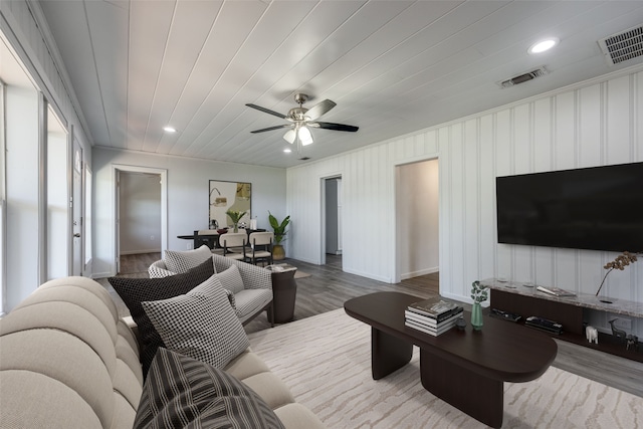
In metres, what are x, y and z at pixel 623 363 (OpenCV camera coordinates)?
(2.38, 1.17, 2.08)

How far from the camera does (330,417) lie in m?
1.56

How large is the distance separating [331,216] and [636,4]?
688cm

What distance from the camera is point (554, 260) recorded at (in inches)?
110

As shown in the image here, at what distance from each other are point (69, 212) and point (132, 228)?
244 inches

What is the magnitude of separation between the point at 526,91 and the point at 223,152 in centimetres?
491

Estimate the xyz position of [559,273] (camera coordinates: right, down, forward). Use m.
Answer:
(2.50, 0.62, 2.77)

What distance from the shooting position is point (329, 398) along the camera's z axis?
1.72 metres

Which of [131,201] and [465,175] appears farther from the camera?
[131,201]

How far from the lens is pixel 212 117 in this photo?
11.2ft

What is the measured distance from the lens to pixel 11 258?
1.71m

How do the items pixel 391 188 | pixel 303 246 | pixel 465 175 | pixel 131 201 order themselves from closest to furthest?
pixel 465 175, pixel 391 188, pixel 303 246, pixel 131 201

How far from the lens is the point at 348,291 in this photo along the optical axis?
159 inches

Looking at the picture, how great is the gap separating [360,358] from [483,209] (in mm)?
2431

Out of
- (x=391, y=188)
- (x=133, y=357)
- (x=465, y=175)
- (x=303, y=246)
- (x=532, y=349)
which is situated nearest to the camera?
(x=133, y=357)

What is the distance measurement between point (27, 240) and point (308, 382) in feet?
7.01

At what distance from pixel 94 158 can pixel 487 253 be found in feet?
22.1

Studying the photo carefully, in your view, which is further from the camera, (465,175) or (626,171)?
(465,175)

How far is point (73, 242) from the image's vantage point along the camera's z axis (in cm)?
307

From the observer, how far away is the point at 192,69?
2.31 metres

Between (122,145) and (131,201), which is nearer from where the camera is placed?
(122,145)

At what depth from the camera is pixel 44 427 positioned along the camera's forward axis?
1.29ft

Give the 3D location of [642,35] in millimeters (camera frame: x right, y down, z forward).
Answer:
(2297, -1280, 1887)
